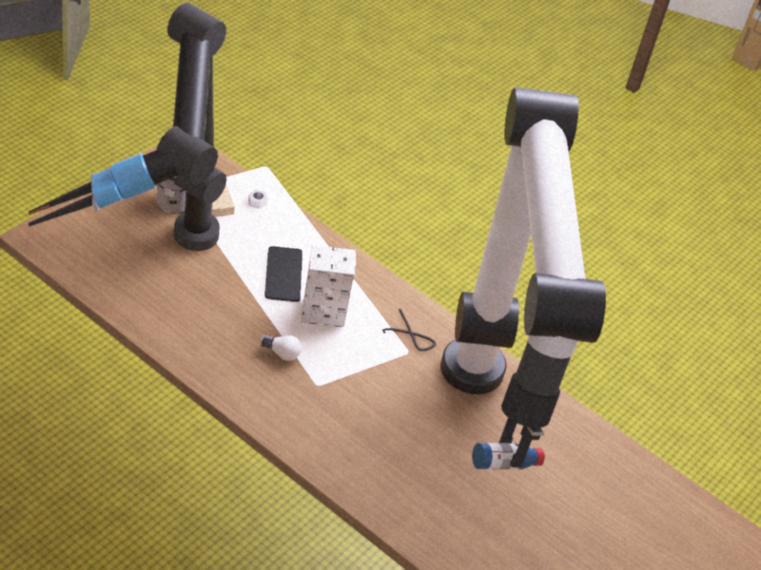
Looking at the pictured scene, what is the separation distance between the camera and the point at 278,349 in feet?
9.128

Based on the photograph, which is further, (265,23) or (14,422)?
(265,23)

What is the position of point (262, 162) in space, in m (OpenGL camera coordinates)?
(-0.360, 0.372, -4.308)

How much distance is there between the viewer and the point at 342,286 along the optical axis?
280.7 cm

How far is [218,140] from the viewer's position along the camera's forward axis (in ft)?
14.280

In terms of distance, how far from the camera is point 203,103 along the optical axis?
98.47 inches

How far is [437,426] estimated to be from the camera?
2747 millimetres

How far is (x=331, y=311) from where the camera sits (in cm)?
285.8

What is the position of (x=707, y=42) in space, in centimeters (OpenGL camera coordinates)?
(118.1, 87.8, -512.1)

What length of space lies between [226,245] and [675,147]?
213.0cm

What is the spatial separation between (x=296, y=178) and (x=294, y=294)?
1402 millimetres

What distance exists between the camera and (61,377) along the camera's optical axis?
361.6 centimetres

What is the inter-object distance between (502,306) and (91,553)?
3.998 ft

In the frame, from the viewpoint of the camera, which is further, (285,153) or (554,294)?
(285,153)

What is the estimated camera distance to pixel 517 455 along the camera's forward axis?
2315 mm

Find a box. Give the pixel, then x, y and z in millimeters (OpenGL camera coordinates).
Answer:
[328, 286], at (-103, -3, -2808)

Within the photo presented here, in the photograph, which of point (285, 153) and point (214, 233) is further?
point (285, 153)

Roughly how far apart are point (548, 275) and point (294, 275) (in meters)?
0.869
